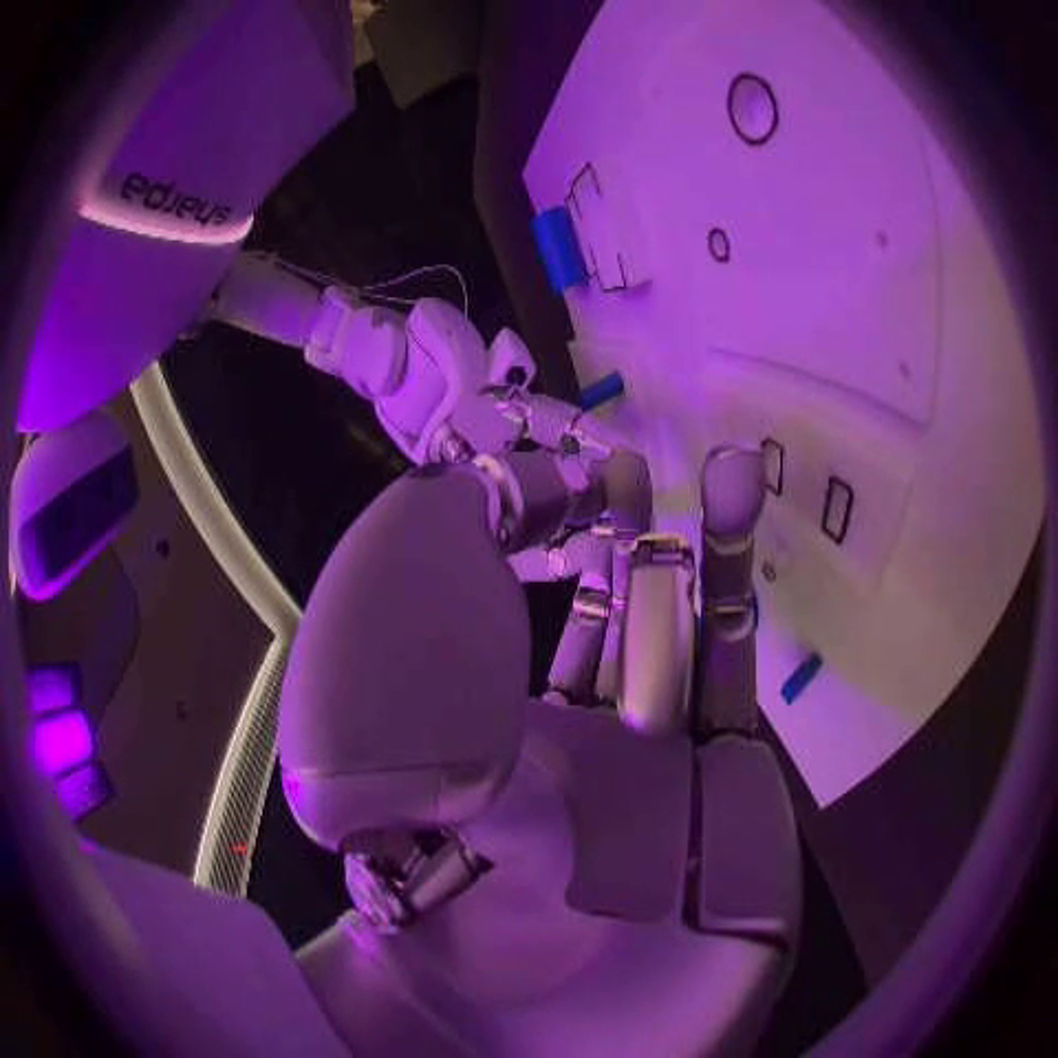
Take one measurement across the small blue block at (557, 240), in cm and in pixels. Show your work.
Real size ≈ 5.9 cm
Edge pixels: (547, 209), (571, 285)
Size in pixels = √((571 - 547)² + (285 - 209)²) = 80 px
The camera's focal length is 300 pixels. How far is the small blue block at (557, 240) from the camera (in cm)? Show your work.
Depth = focal length · real size / size in pixels = 300 · 5.9 / 80 = 22.1 cm
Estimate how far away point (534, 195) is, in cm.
24.0
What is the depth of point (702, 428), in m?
0.168
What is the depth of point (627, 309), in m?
0.197
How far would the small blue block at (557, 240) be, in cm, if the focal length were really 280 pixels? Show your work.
Depth = focal length · real size / size in pixels = 280 · 5.9 / 80 = 20.6 cm
